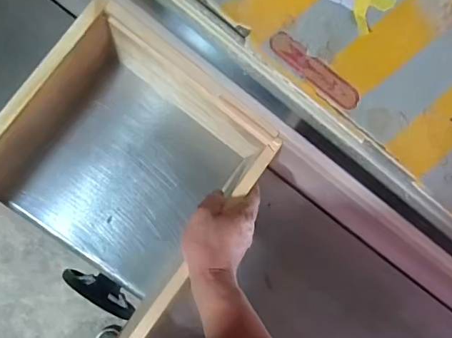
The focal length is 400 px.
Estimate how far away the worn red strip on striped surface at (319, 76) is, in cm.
37.0
